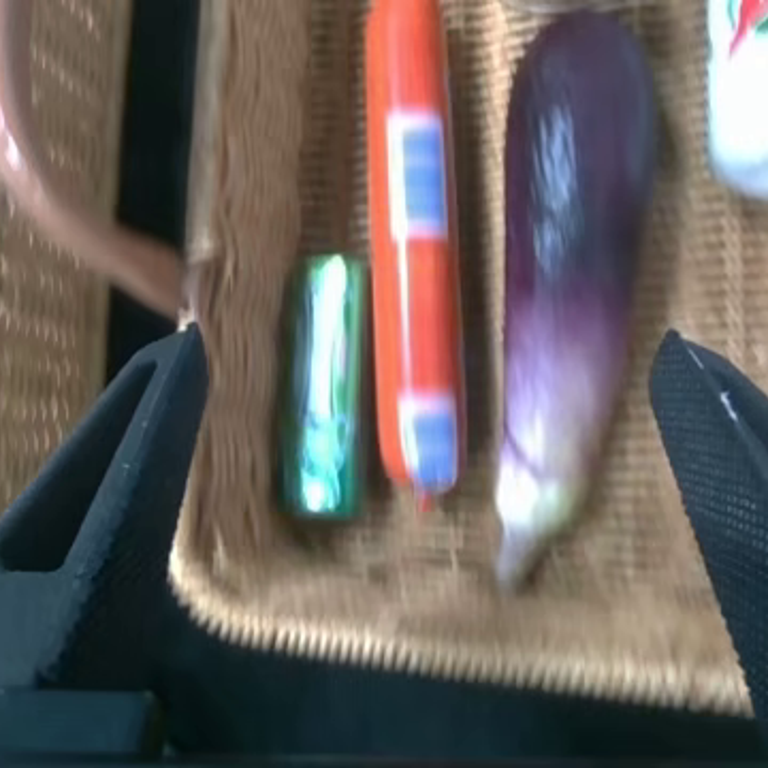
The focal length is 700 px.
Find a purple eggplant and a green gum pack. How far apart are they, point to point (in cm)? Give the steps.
Purple eggplant: at (572, 235), depth ≈ 19.5 cm
Green gum pack: at (325, 385), depth ≈ 22.6 cm
Difference in the image plane ≈ 8.3 cm
Depth difference = 22.6 - 19.5 = 3.1 cm
Straight-line distance = √(difference in the image plane² + depth difference²) = √(8.3² + 3.1²) = 8.9 cm
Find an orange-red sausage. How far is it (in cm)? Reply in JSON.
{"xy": [412, 235], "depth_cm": 21.7}
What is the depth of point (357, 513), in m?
0.229
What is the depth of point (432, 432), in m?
0.214
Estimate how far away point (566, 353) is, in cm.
19.5
